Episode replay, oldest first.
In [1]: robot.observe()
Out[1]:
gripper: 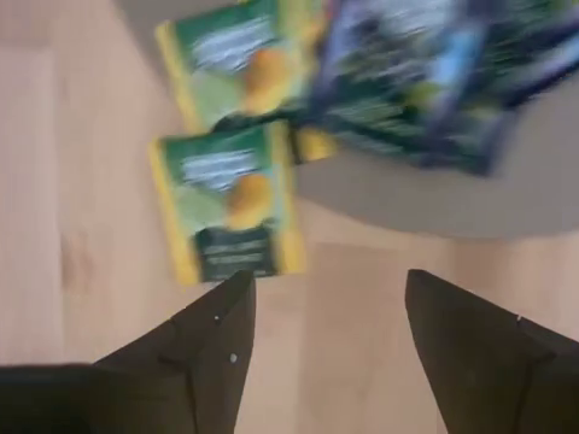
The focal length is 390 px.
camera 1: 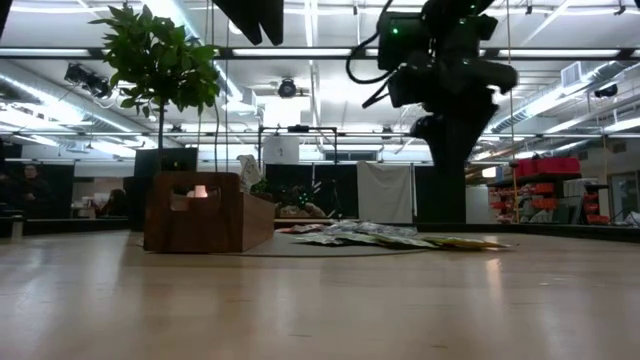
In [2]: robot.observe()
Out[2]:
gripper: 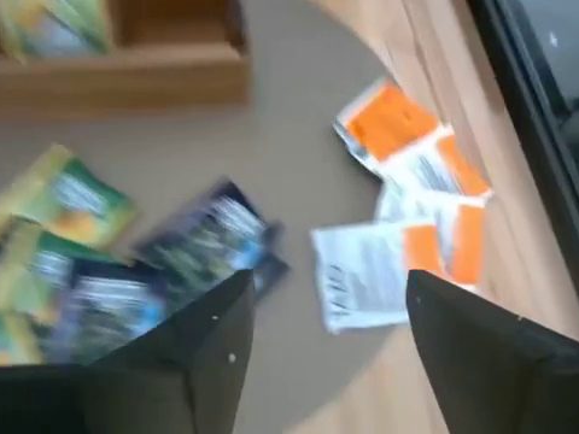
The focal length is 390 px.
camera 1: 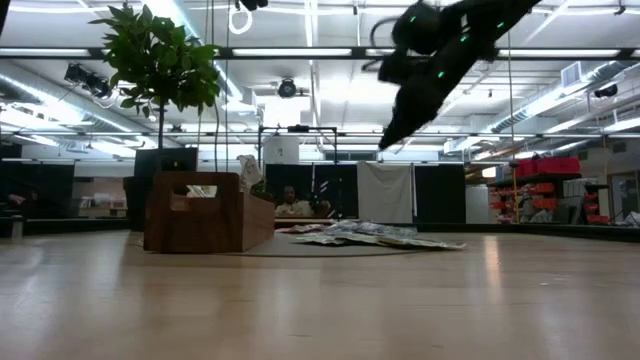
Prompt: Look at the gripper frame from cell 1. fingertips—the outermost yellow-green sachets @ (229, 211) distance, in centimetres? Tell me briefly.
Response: Approximately 9.5 cm.

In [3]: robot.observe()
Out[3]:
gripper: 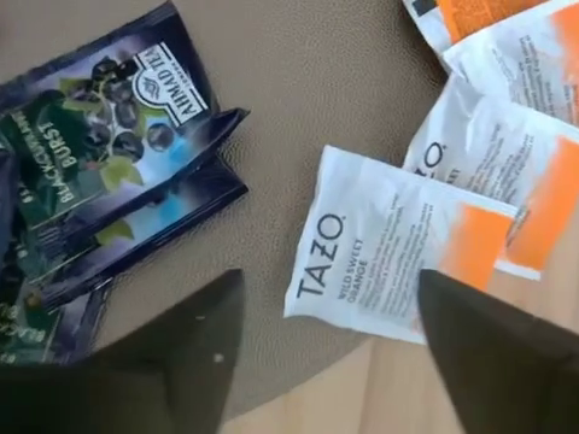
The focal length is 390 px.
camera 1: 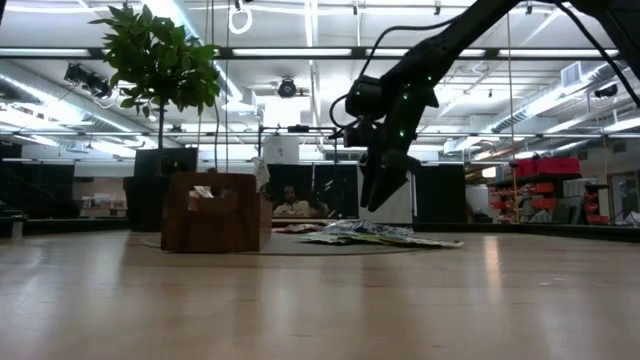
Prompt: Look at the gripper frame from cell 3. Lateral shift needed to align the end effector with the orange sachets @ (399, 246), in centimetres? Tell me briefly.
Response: Roughly 2.7 cm to the right for the orange sachets @ (399, 246).

